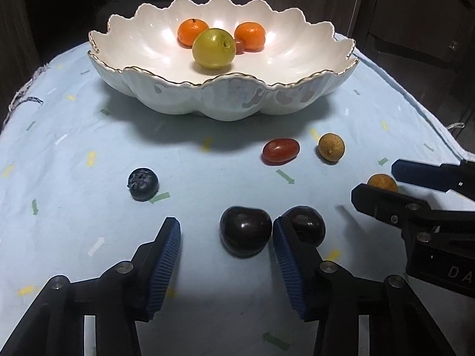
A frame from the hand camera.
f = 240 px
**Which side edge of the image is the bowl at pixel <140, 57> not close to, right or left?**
Right.

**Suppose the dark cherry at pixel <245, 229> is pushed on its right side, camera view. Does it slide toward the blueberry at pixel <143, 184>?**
Yes.

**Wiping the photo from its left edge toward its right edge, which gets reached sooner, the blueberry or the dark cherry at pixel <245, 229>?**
The blueberry.

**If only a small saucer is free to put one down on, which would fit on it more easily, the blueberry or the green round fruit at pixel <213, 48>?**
The blueberry.

